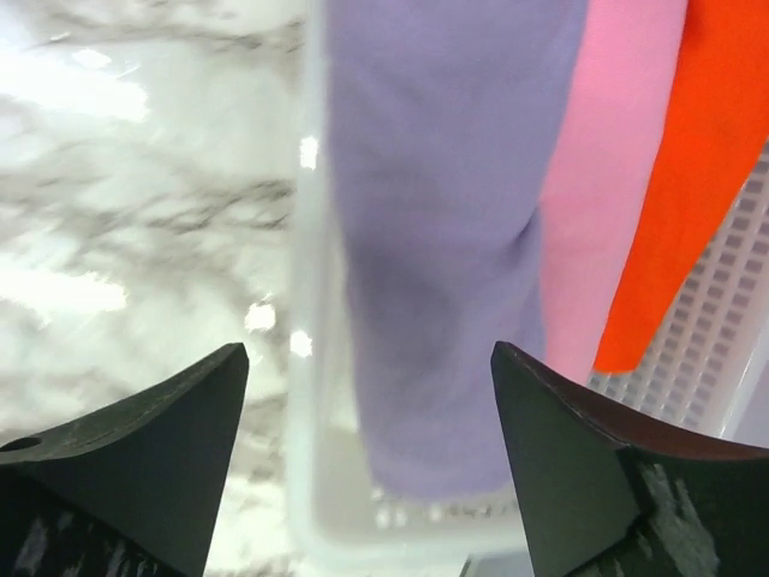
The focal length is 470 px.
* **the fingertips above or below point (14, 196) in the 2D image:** below
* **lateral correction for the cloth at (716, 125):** right
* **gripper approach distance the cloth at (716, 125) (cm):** 12.8
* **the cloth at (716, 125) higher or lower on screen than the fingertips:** higher
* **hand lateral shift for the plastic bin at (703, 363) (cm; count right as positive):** +20.8
